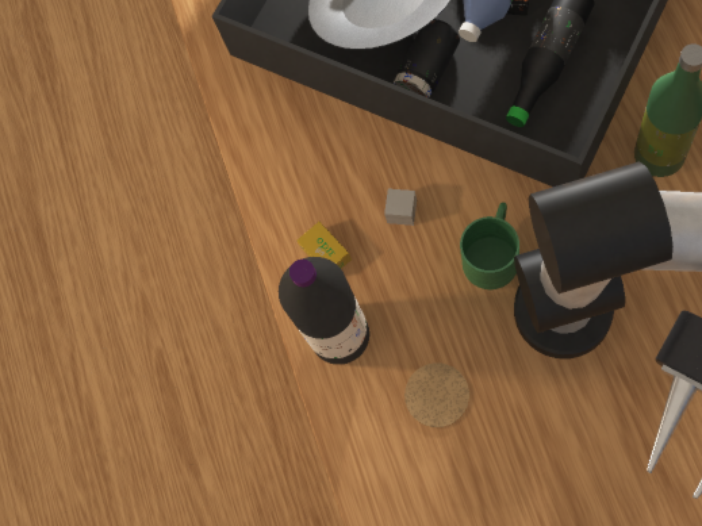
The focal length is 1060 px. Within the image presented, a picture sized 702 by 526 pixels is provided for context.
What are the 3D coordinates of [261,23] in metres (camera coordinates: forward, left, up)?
(1.729, 0.145, 0.390)

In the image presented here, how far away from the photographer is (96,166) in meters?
2.666

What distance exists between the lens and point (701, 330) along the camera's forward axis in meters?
1.103

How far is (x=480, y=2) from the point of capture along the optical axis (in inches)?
60.51

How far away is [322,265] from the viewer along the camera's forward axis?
130.7 cm

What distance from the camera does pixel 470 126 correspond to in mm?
1519

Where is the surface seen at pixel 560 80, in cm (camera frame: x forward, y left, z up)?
(162.6, -32.4, 28.2)

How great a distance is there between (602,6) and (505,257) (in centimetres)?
44.6

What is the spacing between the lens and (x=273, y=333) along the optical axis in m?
2.470

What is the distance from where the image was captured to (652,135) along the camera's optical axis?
145.2cm

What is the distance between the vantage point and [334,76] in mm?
1591

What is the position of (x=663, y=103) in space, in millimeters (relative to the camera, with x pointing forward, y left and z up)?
(1376, -410, 209)

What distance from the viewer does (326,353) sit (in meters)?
1.474
